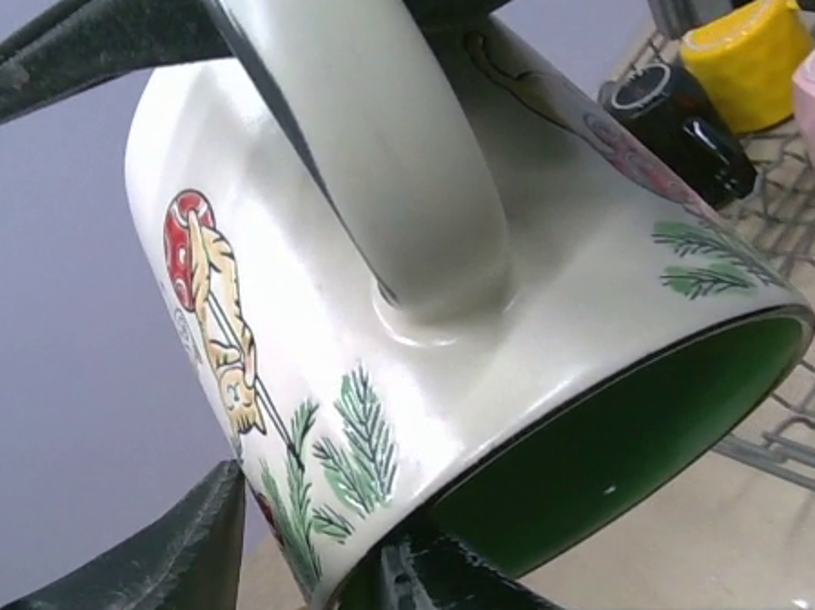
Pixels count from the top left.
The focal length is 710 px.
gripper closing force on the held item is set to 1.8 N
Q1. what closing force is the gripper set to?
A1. 1.8 N

Q2. Tell me whether the cream mug at (480, 333) is left or right of the end effector.
A2. right

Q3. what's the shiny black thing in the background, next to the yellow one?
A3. a black mug

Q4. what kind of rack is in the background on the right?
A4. a metal wire rack

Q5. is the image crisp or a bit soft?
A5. a bit soft

